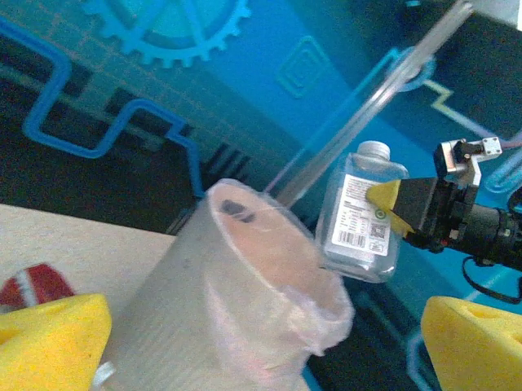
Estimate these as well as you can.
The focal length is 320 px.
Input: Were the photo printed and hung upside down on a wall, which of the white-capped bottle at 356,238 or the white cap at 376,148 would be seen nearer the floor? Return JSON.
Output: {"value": "the white cap"}
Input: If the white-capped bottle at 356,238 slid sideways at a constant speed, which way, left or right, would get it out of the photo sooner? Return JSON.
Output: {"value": "right"}
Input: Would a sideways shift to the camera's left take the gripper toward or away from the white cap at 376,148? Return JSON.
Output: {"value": "away from"}
